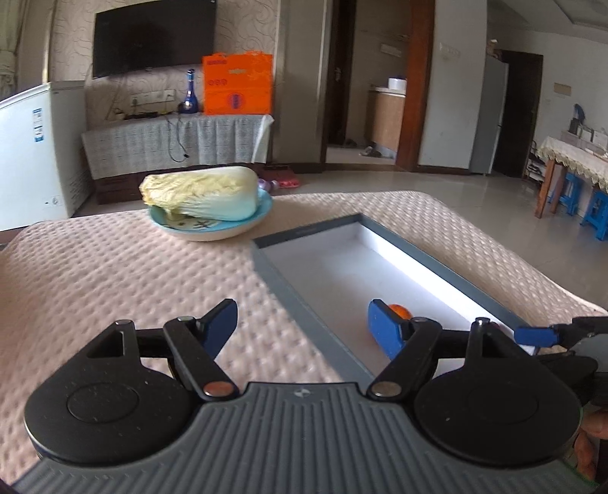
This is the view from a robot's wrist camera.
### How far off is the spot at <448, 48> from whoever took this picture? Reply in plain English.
The spot at <448, 48> sits 197.7 centimetres from the camera.

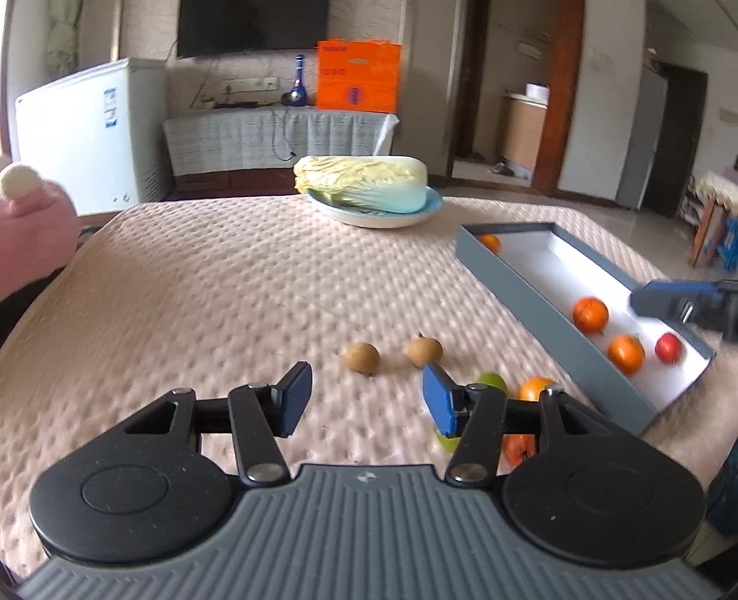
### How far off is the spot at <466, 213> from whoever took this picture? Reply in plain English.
The spot at <466, 213> sits 54.7 centimetres from the camera.

